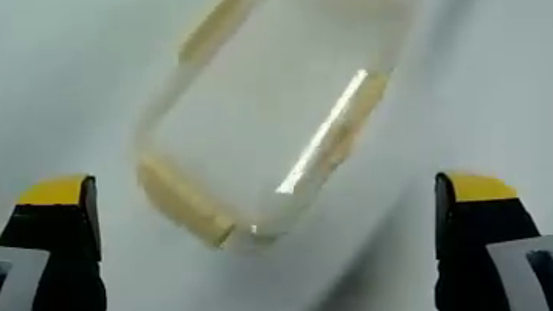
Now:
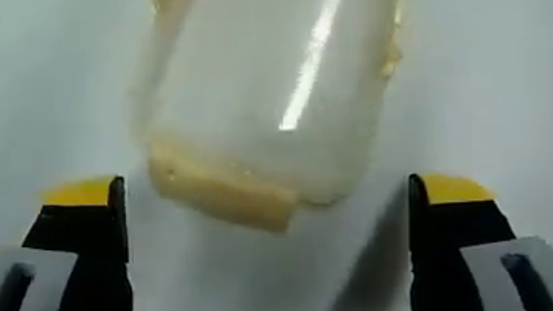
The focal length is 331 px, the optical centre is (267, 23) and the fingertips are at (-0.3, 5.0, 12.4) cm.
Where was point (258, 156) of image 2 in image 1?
[217, 186]
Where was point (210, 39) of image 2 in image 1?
[212, 94]
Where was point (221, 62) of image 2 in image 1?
[214, 113]
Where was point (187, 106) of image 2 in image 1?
[180, 135]
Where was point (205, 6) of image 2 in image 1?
[217, 70]
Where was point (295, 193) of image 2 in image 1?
[230, 219]
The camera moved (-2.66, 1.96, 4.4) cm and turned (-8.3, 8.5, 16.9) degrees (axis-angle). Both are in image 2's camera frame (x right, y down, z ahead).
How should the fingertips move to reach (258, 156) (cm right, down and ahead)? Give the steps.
Match in image 1: (217, 186)
Lens distortion: large, but it has little effect on this depth
Without the rotation = (217, 186) rotated by (8.3, -8.5, -16.9) degrees = (212, 147)
Disparity in x = 212 − 258 = -46 px
Pixels from centre = 212 − 267 = -55 px
Depth = (focal length × move right − pixels from centre × move ahead) / disparity = (331 × (-2.66) − (-55) × 4.4) / (-46) = (-880.46 − (-242)) / (-46) = -638.46 / (-46) = 13.9 cm
Right of the camera ≈ -0.4 cm
Down from the camera ≈ 5.9 cm
From the fingertips = (right, down, depth) − fingertips = (-0.4, 5.9, 13.9) − (-0.3, 5.0, 12.4) = (-0.1, 0.9, 1.5) cm
Between the fingers? maybe
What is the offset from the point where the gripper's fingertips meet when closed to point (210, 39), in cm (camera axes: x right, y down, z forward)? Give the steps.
Match in image 1: (212, 94)
Lens distortion: small
Without the rotation = (212, 94) rotated by (8.3, -8.5, -16.9) degrees = (179, 67)
Disparity in x = 179 − 210 = -31 px
Pixels from centre = 179 − 267 = -88 px
Depth = (focal length × move right − pixels from centre × move ahead) / disparity = (331 × (-2.66) − (-88) × 4.4) / (-31) = (-880.46 − (-387.2)) / (-31) = -493.26 / (-31) = 15.9 cm
Right of the camera = (x − centre x) × depth / focal length = (210 − 267) × 15.9 / 331 = -2.7 cm
Down from the camera = (y − centre y) × depth / focal length = (39 − 23) × 15.9 / 331 = 0.8 cm
From the fingertips = (right, down, depth) − fingertips = (-2.7, 0.8, 15.9) − (-0.3, 5.0, 12.4) = (-2.4, -4.2, 3.5) cm
Between the fingers? no
